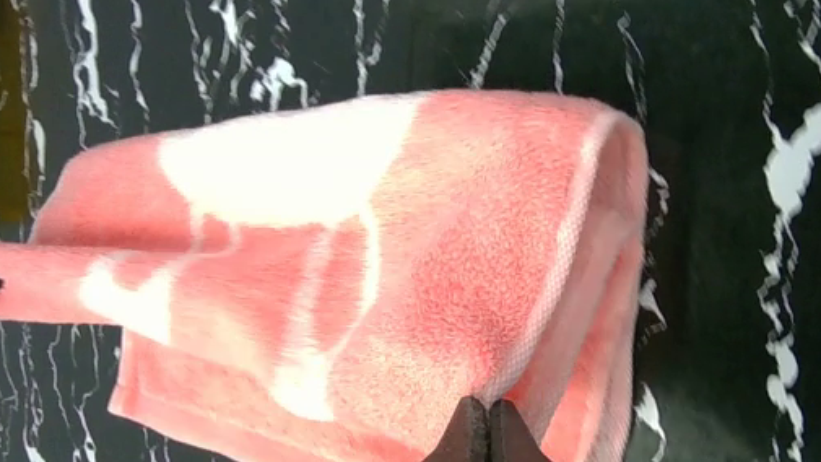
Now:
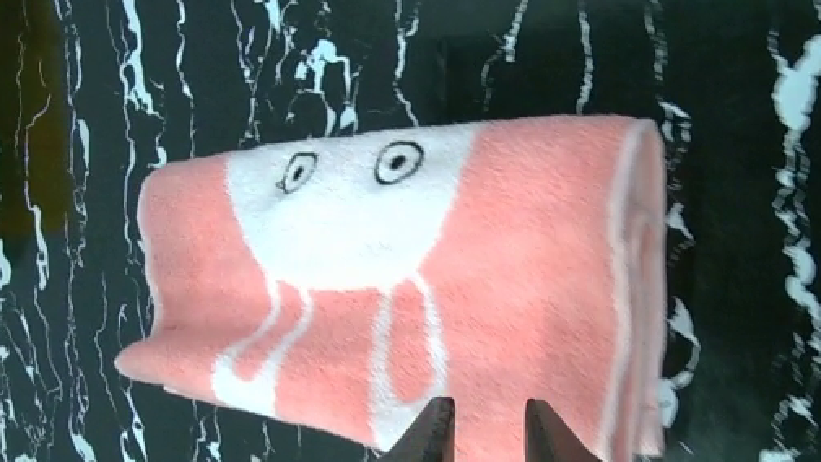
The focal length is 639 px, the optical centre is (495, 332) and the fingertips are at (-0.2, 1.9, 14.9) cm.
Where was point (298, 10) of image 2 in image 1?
[255, 24]
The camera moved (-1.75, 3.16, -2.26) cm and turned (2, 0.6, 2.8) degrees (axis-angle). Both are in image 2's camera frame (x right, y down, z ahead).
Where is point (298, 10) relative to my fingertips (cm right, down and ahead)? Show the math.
In image 1: (255, 24)
Lens distortion: small
With the camera's turn undone = (255, 24) rotated by (-2, -0.6, -2.8) degrees = (237, 62)
Shift in x = 237 - 298 = -61 px
Pixels from centre = 237 - 495 = -258 px
Depth = (focal length * move right - pixels from centre * move ahead) / shift = (639 * (-1.75) - (-258) * (-2.26)) / (-61) = (-1118.25 - 583.08) / (-61) = -1701.33 / (-61) = 27.9 cm
Right of the camera ≈ -8.7 cm
Down from the camera ≈ -14.2 cm
Offset = (right, down, depth) - fingertips = (-8.7, -14.2, 27.9) - (-0.2, 1.9, 14.9) = (-8.5, -16.1, 13.0) cm
Is that point where the fingertips would close? no
